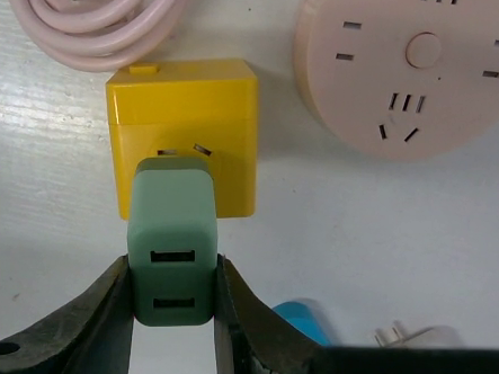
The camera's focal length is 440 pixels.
how far away is the yellow cube socket from the camera in this shot
Give it in centimeters.
17.0 cm
how far away is the green plug from the camera in this shot
Give it in centimeters.
12.6 cm
need width of the green plug
Give it in centimeters.
2.5 cm
Need to know how long the green plug is before moving on. Give it in centimeters.
5.6 cm
In the actual world, the green plug located at 172,217 is how far from the yellow cube socket located at 175,108? Give it in centimeters.
6.0 cm
